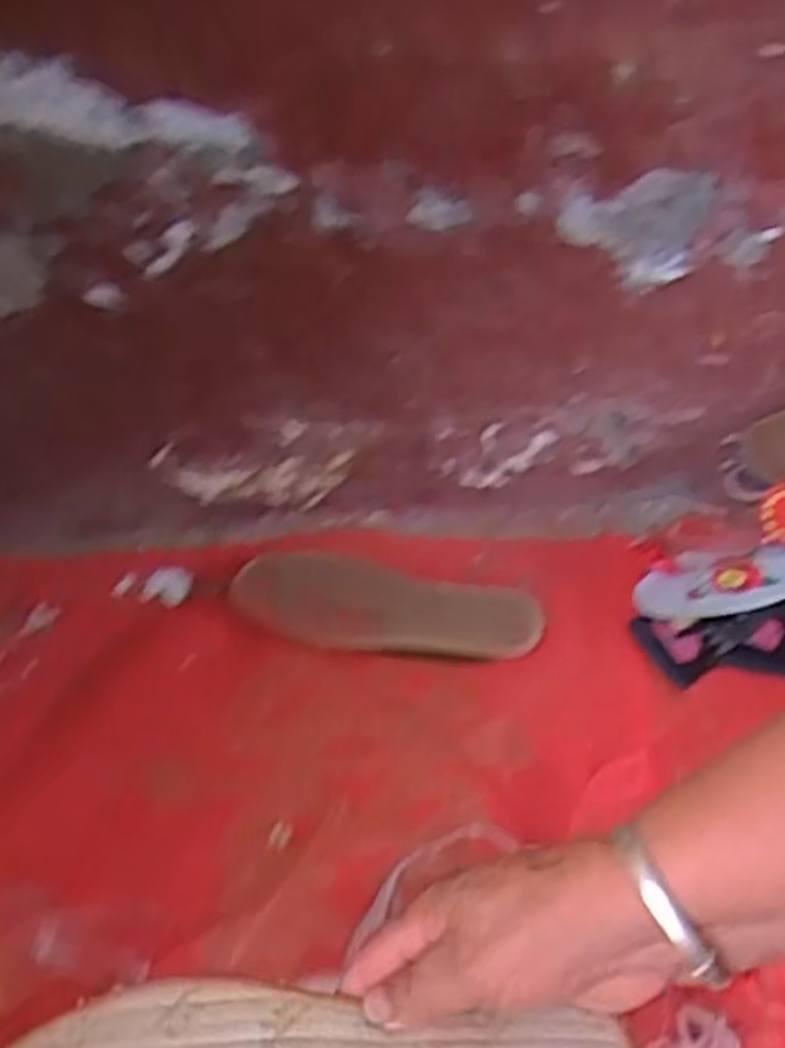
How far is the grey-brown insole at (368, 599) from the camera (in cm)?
87.1
